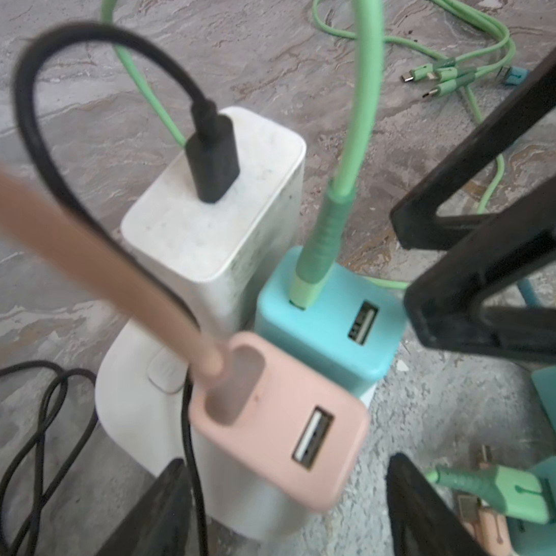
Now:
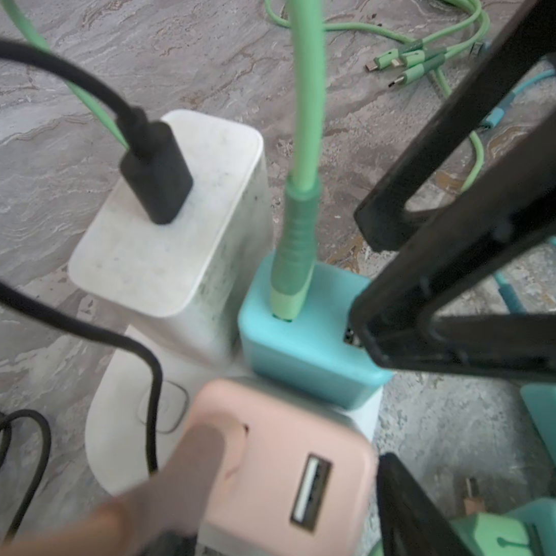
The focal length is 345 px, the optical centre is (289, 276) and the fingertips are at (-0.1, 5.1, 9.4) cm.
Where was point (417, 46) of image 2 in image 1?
[450, 63]
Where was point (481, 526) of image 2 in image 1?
[501, 475]
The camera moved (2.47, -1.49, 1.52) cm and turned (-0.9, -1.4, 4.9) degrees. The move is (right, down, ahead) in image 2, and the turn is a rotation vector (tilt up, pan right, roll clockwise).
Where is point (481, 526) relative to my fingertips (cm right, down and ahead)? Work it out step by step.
Match in image 1: (501, 475)
Lens distortion: small
Corrected for the turn = (501, 475) rotated by (0.9, 1.4, -4.9) degrees = (527, 452)
Parallax in y = 452 - 526 = -74 px
Pixels from centre = 452 - 276 = 176 px
Depth = (focal length * move down - pixels from centre * move ahead) / parallax = (345 * (-1.49) - 176 * 1.52) / (-74) = (-514.05 - 267.52) / (-74) = -781.57 / (-74) = 10.6 cm
Right of the camera ≈ 6.0 cm
Down from the camera ≈ 7.2 cm
Offset = (right, down, depth) - fingertips = (6.0, 7.2, 10.6) - (-0.1, 5.1, 9.4) = (6.1, 2.1, 1.2) cm
Between the fingers? no
